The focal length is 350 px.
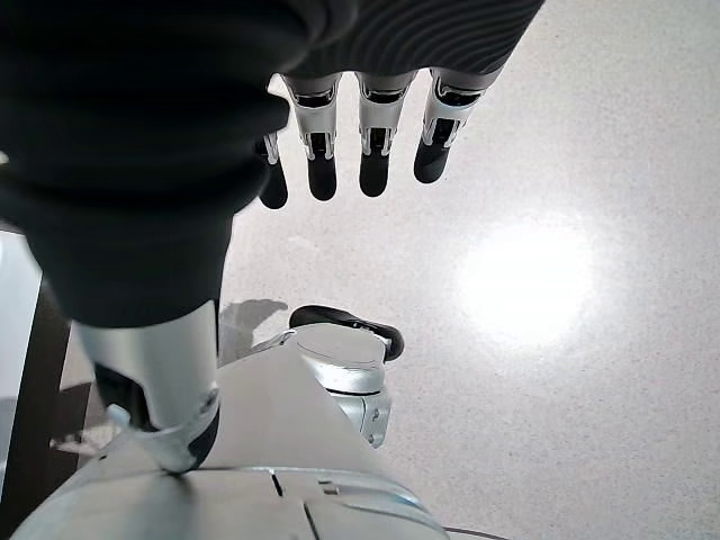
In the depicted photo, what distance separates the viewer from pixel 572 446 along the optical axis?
1.830ft

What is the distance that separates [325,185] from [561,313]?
58.1 cm

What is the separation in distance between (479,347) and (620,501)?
12.16 inches

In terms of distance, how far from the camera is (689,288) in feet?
1.864

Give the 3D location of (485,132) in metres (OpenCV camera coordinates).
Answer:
(0.246, -0.265, 0.650)

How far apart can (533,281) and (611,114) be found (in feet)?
1.110

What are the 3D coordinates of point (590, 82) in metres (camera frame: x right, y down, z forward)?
(0.433, -0.350, 0.633)

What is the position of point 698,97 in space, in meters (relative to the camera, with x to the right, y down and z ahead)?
(0.611, -0.313, 0.604)

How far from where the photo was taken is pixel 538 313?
0.594m

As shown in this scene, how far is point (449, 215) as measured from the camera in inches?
25.19

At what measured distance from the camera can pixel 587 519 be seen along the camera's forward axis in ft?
1.772

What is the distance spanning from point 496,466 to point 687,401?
318 millimetres

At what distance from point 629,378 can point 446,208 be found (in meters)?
0.409

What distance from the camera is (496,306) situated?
23.83 inches

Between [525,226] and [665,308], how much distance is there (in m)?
0.255

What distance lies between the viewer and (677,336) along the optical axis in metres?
0.560

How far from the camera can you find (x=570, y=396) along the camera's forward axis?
568mm

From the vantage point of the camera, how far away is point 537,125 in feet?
2.093
